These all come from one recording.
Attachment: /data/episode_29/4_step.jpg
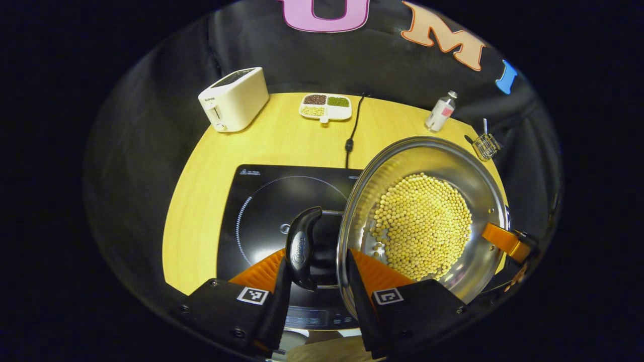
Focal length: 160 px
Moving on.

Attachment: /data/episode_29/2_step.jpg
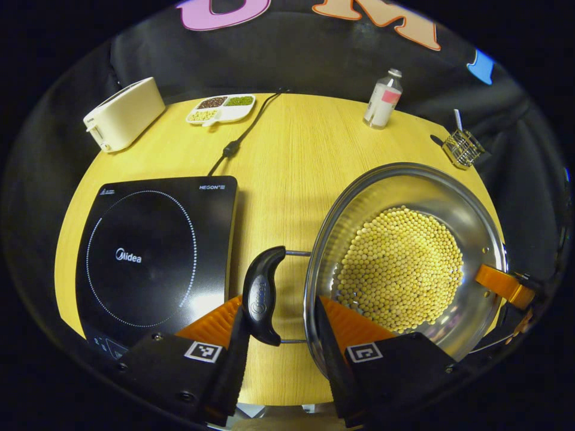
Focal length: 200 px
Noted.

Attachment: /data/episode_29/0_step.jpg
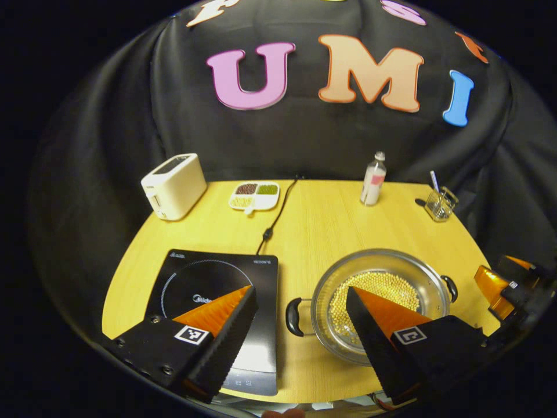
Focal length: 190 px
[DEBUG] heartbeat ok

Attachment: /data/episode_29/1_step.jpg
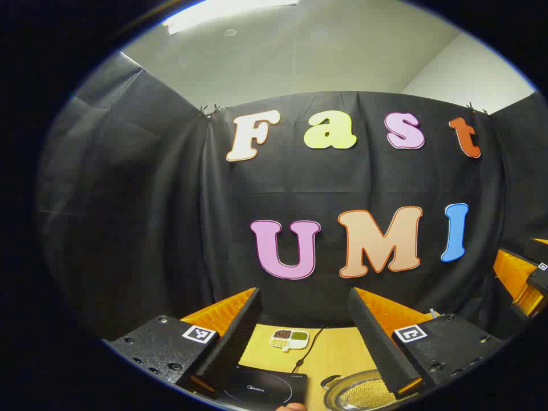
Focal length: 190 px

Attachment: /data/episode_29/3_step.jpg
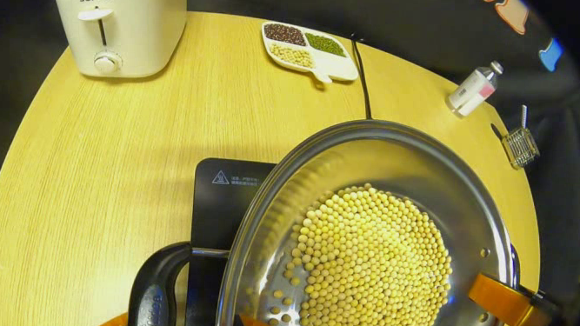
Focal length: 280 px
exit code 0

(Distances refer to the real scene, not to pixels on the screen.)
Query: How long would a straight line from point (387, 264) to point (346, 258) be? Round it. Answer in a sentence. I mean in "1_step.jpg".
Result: The real-world distance between point (387, 264) and point (346, 258) is approximately 17 centimeters.
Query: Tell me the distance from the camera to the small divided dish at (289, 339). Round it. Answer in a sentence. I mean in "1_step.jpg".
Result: The distance from the camera to the small divided dish at (289, 339) comes out to 56 centimeters.
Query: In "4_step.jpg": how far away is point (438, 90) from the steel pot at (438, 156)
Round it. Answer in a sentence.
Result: From the steel pot at (438, 156) to point (438, 90) it is 48 centimeters.
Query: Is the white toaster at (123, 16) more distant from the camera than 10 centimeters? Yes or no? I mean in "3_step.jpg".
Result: Yes.
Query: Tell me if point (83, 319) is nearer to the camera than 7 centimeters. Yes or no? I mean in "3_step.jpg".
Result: No.
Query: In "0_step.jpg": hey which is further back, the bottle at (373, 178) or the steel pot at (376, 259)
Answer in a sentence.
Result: Of the bottle at (373, 178) and the steel pot at (376, 259), the camera is farther from the bottle.
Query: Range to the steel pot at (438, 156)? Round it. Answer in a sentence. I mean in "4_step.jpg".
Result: By my estimate, the steel pot at (438, 156) is 17 centimeters from the camera.
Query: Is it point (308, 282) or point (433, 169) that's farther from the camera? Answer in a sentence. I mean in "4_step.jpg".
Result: From the camera's viewpoint, the farther of point (308, 282) and point (433, 169) is point (433, 169).
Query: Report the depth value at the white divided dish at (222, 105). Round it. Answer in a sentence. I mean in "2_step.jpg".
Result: The distance from the camera to the white divided dish at (222, 105) is 38 centimeters.
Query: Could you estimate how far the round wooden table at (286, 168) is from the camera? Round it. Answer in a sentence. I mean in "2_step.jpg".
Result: The distance from the camera to the round wooden table at (286, 168) comes out to 30 centimeters.
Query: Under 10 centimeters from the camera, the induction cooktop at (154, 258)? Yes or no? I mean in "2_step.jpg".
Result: No.
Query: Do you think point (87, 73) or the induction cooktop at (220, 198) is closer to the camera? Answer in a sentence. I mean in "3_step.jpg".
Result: Of point (87, 73) and the induction cooktop at (220, 198), the camera is closer to the induction cooktop at (220, 198).
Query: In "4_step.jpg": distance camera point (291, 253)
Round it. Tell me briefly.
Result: The distance between the lens and point (291, 253) is 11 centimeters.
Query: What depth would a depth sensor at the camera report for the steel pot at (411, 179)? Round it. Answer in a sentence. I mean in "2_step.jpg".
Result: The camera sees the steel pot at (411, 179) at a depth of 17 centimeters.
